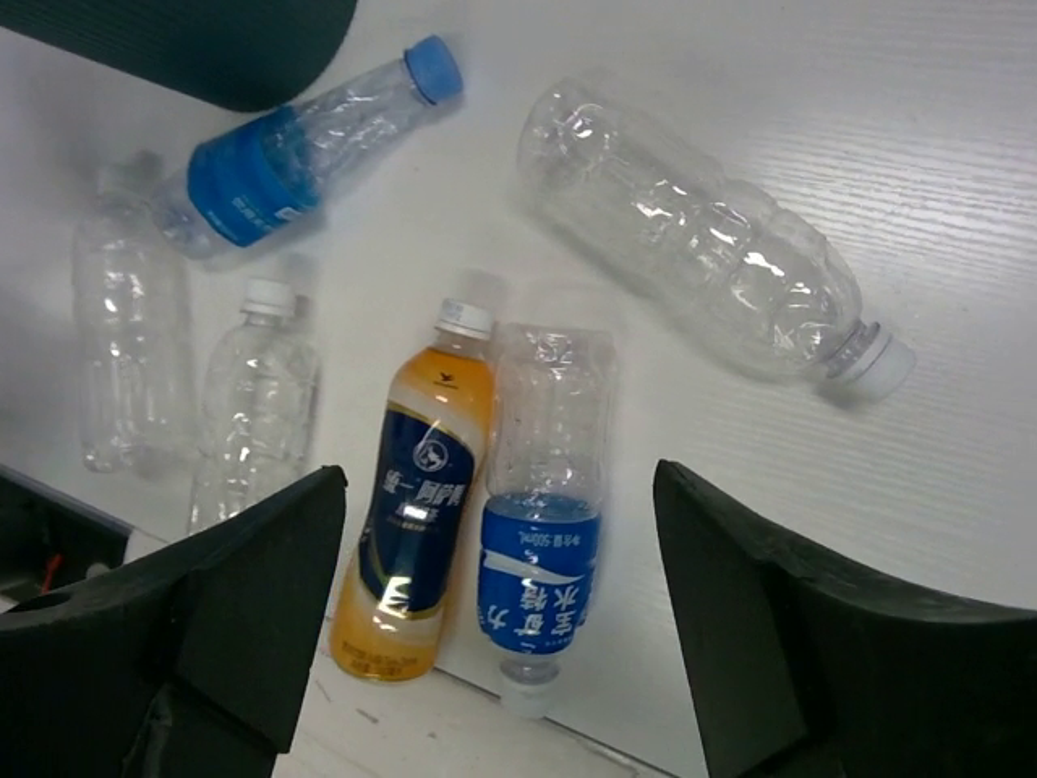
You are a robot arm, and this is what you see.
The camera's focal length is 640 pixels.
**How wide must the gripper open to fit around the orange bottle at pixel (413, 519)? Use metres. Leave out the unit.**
0.052

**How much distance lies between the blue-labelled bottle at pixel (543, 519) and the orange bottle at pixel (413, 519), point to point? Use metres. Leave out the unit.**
0.073

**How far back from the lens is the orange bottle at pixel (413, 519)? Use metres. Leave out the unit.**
0.341

